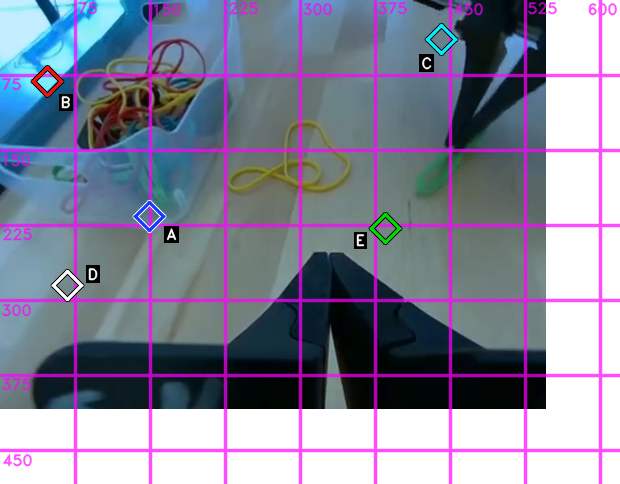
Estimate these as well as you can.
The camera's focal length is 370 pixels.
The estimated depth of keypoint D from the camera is 23cm.
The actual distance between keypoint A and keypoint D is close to 6cm.
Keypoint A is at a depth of 24cm.
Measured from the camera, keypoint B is 33cm away.
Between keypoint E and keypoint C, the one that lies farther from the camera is keypoint C.
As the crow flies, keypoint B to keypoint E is 32cm.
